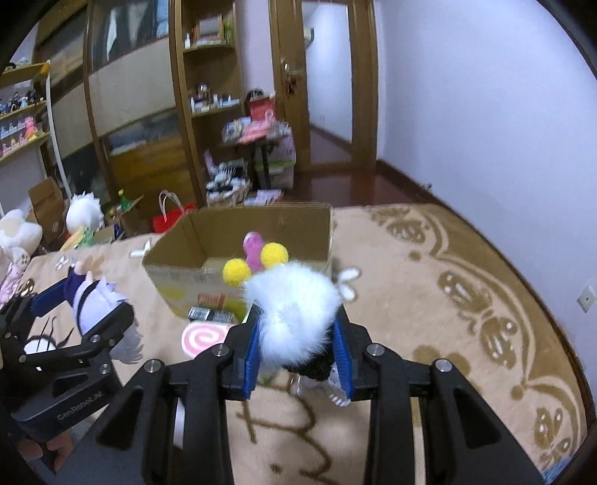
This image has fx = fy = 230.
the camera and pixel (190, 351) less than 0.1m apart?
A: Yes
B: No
B

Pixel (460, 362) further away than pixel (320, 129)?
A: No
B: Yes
A

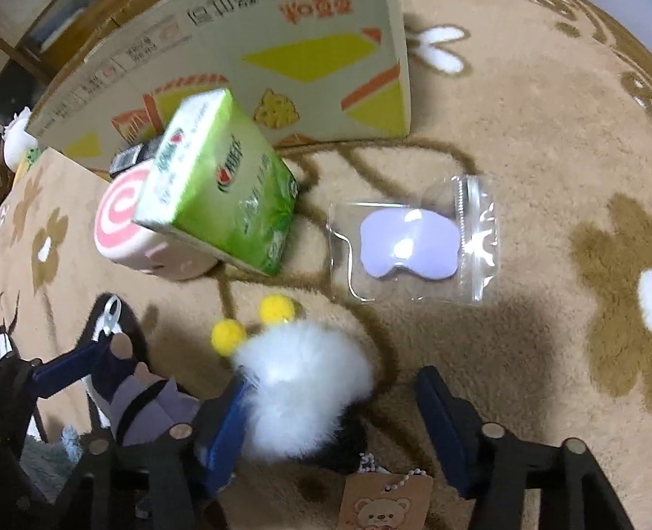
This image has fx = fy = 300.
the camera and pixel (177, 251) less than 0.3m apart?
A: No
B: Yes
B

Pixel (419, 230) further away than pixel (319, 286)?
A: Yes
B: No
B

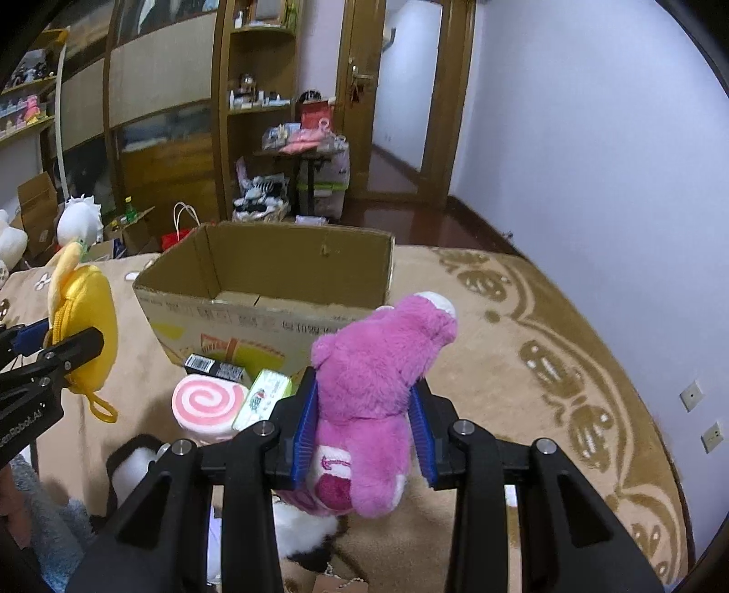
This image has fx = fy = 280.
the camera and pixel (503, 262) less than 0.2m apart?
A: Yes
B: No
B

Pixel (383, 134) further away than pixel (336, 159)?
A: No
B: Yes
B

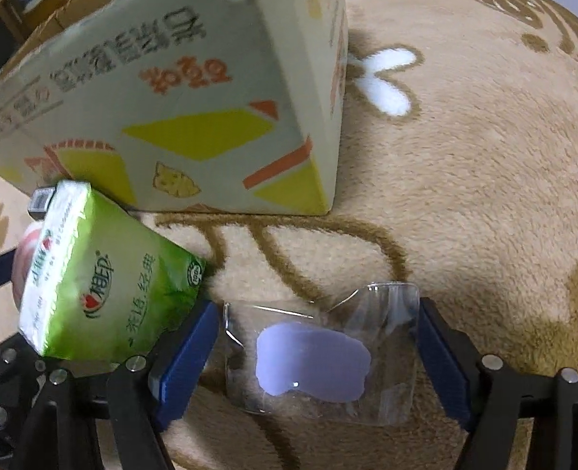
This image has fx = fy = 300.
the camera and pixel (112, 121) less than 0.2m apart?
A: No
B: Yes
B

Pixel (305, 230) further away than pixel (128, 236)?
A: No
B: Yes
B

